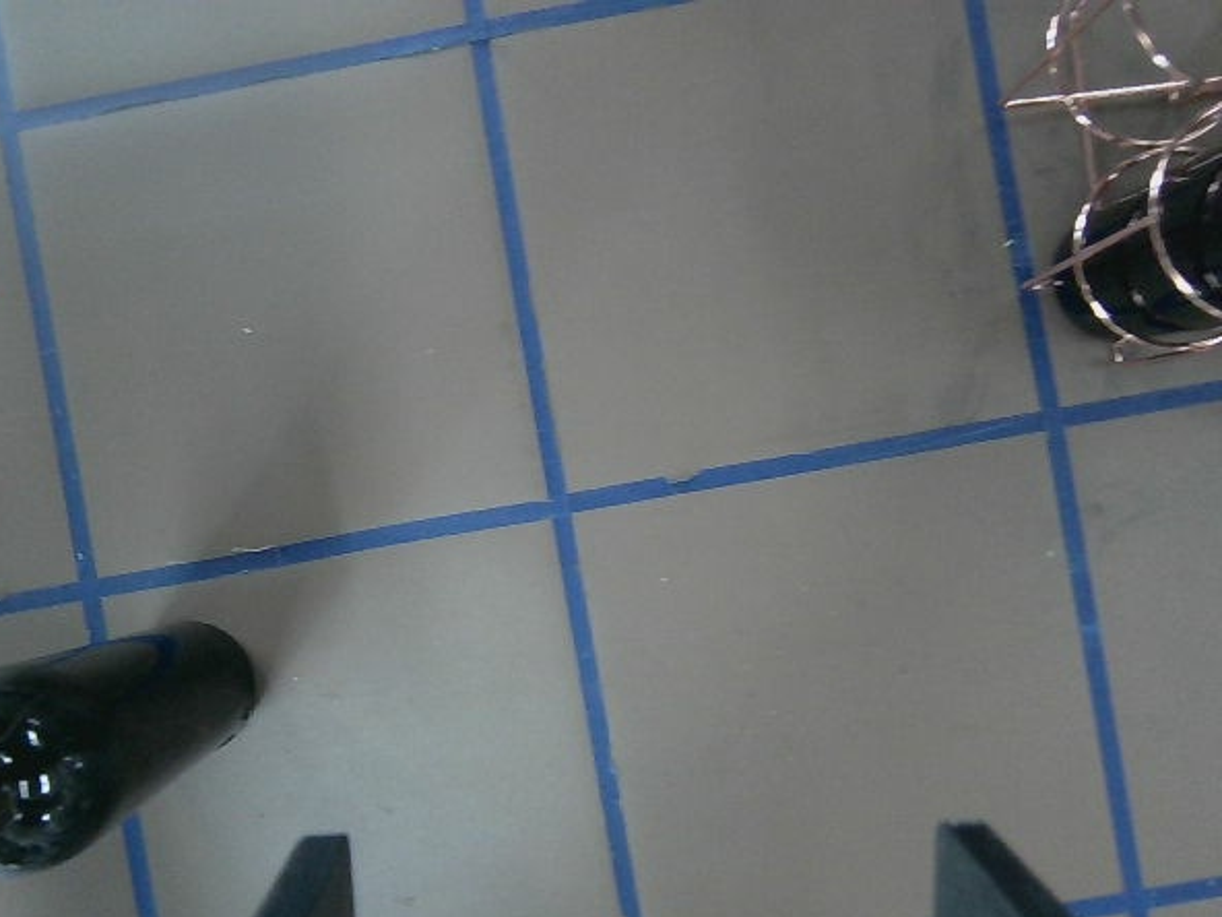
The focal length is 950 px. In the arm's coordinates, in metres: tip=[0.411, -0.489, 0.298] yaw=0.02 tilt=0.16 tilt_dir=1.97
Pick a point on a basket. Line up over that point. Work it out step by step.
Basket: at (1138, 205)
Spot straight below the gripper: (631, 647)
Gap right in the picture ≈ 0.227 m
Gap up in the picture ≈ 0.197 m
Picture right, in the arm's axes = (cos(yaw), sin(yaw)) = (cos(0.02), sin(0.02)) = (1.000, 0.020)
Picture up, in the arm's axes = (-sin(yaw), cos(yaw)) = (-0.020, 1.000)
Move = gap right * picture right + gap up * picture up = 0.227 * (1.000, 0.020) + 0.197 * (-0.020, 1.000) = (0.223, 0.202) m
Goal = tip + move = (0.411, -0.489) + (0.223, 0.202) = (0.634, -0.287) m
Length of the move = sqrt(0.223^2 + 0.202^2) = 0.301 m
Lined up to begin with (within 0.02 m)? 0.301 >= 0.02, so no
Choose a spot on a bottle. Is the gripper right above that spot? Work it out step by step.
Bottle: at (87, 742)
Spot straight below the gripper: (631, 647)
Gap right in the picture ≈ -0.181 m
Gap up in the picture ≈ -0.013 m
Picture right, in the arm's axes = (cos(yaw), sin(yaw)) = (cos(0.02), sin(0.02)) = (1.000, 0.020)
Picture up, in the arm's axes = (-sin(yaw), cos(yaw)) = (-0.020, 1.000)
Move = gap right * picture right + gap up * picture up = -0.181 * (1.000, 0.020) + (-0.013) * (-0.020, 1.000) = (-0.181, -0.017) m
Goal = tip + move = (0.411, -0.489) + (-0.181, -0.017) = (0.230, -0.506) m
Length of the move = sqrt((-0.181)^2 + (-0.017)^2) = 0.182 m
Lined up (within 0.02 m)? 0.182 >= 0.02, so no
